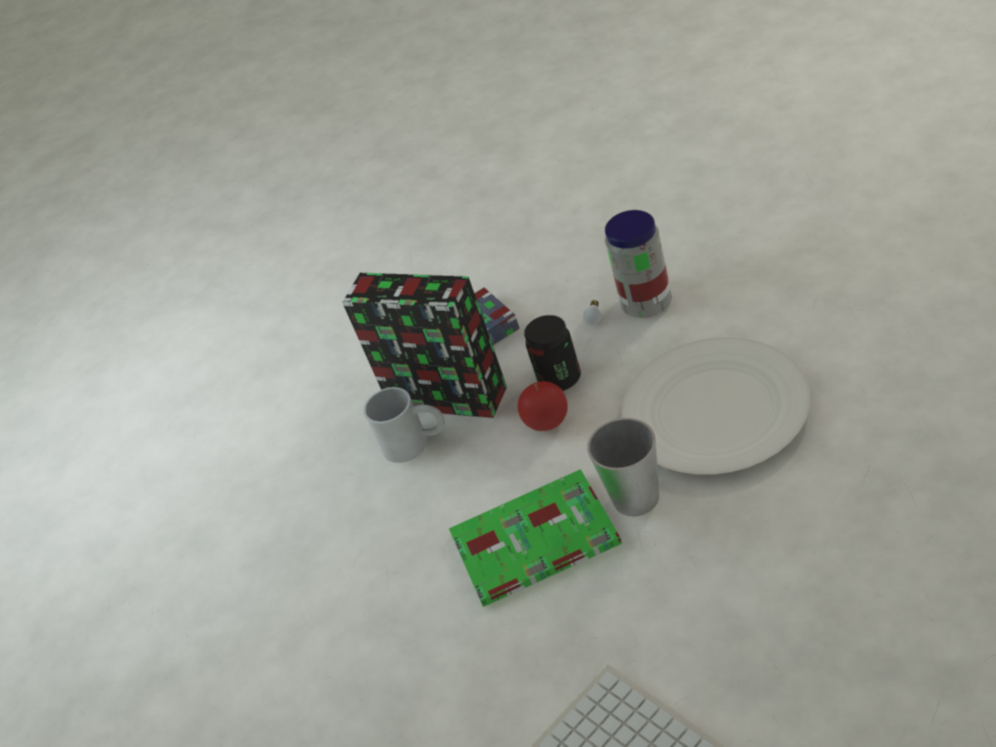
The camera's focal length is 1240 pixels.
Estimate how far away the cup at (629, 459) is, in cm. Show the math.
True size ≈ 11.7 cm
Edges: (610, 421), (653, 507)
Size in pixels = √((653 − 610)² + (507 − 421)²) = 96 px
Depth = focal length × true size / size in pixels = 1240 × 11.7 / 96 = 151.1 cm
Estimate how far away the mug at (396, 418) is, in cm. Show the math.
True size ≈ 10.0 cm
Edges: (372, 394), (425, 447)
Size in pixels = √((425 − 372)² + (447 − 394)²) = 75 px
Depth = focal length × true size / size in pixels = 1240 × 10.0 / 75 = 165.3 cm
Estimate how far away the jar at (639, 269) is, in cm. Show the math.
True size ≈ 15.4 cm
Edges: (625, 210), (651, 315)
Size in pixels = √((651 − 625)² + (315 − 210)²) = 108 px
Depth = focal length × true size / size in pixels = 1240 × 15.4 / 108 = 176.8 cm
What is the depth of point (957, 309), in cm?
162.3
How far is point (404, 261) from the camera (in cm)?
199.9
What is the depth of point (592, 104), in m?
2.192
